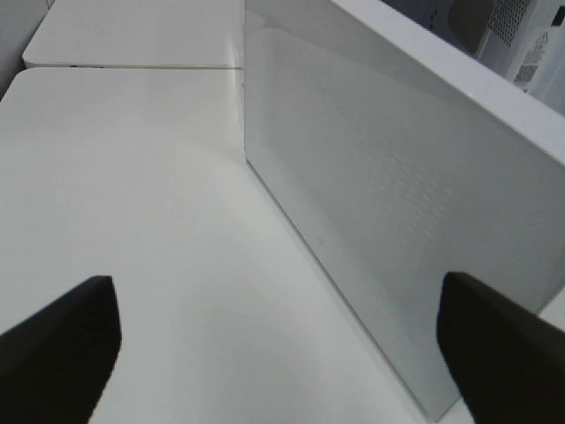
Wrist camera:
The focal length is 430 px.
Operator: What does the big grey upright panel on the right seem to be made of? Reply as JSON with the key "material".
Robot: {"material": "metal"}
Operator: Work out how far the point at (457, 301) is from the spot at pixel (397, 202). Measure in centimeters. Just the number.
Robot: 17.7
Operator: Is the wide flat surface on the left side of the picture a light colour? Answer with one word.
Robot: Yes
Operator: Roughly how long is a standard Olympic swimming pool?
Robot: A standard Olympic swimming pool is 50 metres long.
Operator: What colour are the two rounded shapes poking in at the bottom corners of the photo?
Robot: Black
